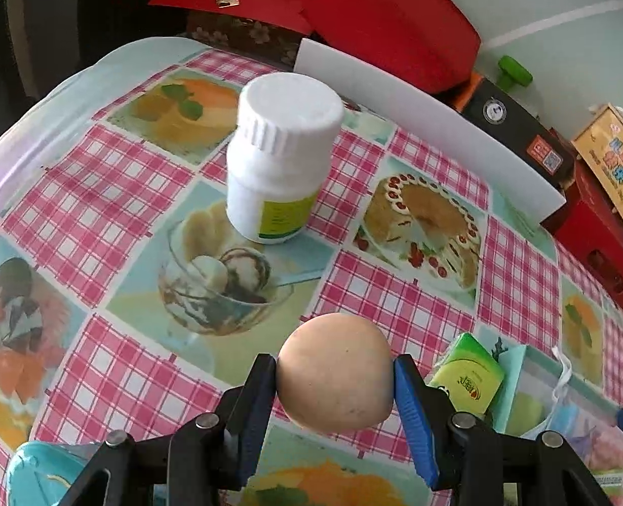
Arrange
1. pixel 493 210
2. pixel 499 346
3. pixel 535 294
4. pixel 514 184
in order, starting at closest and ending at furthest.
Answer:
pixel 499 346, pixel 535 294, pixel 493 210, pixel 514 184

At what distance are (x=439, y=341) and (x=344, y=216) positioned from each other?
118mm

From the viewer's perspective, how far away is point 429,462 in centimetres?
5.9

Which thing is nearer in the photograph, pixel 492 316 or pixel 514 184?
pixel 492 316

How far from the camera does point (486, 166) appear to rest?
33.8 cm

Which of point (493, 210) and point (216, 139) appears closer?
point (216, 139)

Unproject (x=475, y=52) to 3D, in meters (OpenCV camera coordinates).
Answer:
(0.237, -0.312, 0.349)

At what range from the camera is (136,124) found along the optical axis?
0.226 m

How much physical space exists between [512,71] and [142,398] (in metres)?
0.676

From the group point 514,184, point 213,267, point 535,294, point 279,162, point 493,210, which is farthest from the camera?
point 514,184

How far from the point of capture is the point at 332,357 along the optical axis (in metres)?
0.107

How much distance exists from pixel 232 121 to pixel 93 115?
14.0 centimetres

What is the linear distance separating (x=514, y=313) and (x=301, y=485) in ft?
0.741

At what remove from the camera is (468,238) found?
0.260 metres

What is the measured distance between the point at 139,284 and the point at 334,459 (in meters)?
0.157

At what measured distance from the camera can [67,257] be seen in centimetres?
16.2

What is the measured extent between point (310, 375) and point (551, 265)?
329 mm

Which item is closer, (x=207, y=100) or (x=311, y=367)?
(x=311, y=367)

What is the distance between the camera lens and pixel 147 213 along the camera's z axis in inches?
7.68

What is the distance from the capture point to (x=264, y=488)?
0.132 metres

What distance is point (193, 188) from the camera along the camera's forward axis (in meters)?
0.214

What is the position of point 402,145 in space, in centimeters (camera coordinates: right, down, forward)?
(9.0, -11.1, 29.4)

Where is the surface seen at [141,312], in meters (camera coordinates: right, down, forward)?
(-0.102, 0.033, 0.164)
